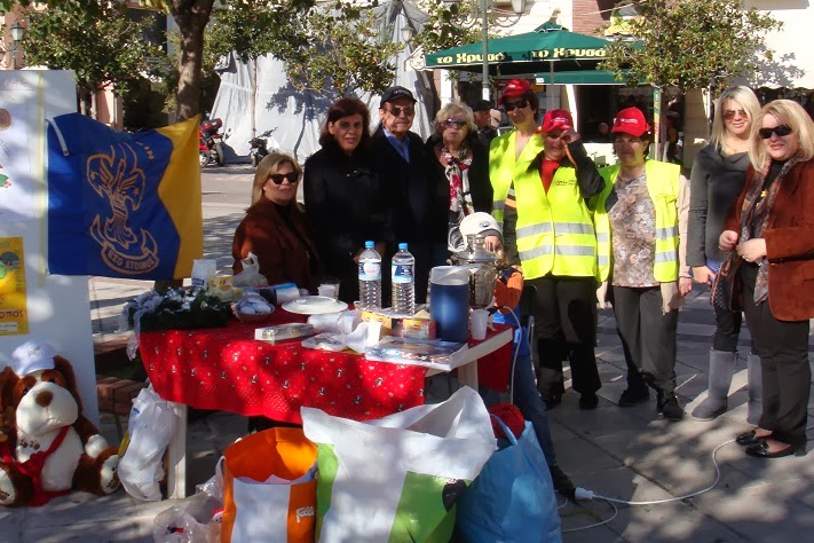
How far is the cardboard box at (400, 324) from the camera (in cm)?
399.0
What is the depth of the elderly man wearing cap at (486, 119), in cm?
809.4
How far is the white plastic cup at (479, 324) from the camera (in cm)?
408.6
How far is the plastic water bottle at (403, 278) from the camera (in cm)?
432.4
